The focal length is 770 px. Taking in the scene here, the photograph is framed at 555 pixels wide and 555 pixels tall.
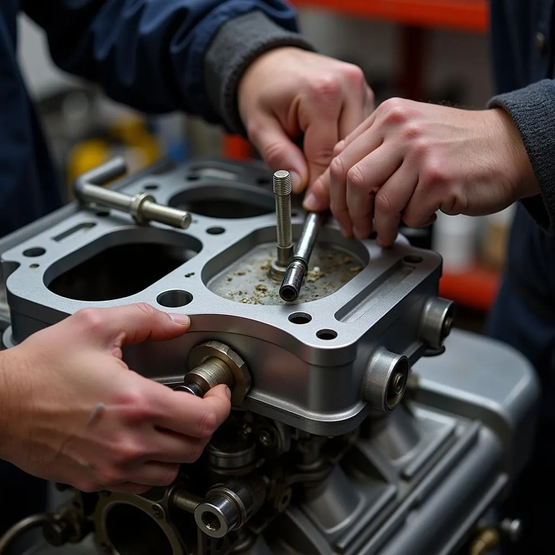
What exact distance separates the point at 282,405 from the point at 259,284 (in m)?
0.12

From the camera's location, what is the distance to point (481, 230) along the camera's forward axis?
1778mm

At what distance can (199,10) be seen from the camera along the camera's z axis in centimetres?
81

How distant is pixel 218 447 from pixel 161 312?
0.12 m

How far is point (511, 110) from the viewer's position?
0.61 metres

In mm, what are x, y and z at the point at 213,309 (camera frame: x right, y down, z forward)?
(-44, 22, 533)

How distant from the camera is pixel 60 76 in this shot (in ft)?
7.21

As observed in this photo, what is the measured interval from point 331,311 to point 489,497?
0.33 meters

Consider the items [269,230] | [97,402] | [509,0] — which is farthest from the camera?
[509,0]

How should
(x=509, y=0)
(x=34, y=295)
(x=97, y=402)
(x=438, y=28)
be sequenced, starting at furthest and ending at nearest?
(x=438, y=28)
(x=509, y=0)
(x=34, y=295)
(x=97, y=402)

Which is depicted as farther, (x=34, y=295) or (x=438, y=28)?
(x=438, y=28)

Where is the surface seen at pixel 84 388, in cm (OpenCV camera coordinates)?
(-12, 7, 47)

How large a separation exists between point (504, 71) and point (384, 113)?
439 mm

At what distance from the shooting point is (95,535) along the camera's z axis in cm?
62

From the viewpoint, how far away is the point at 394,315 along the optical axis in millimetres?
546

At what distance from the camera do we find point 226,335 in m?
0.53

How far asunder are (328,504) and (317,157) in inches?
12.1

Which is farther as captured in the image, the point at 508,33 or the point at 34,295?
the point at 508,33

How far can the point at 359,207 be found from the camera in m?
0.61

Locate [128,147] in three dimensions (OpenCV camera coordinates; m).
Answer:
(-0.40, -0.35, 2.09)

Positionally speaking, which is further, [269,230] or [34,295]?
[269,230]

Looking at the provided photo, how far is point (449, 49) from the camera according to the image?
208 cm

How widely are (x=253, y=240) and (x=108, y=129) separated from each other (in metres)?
1.63
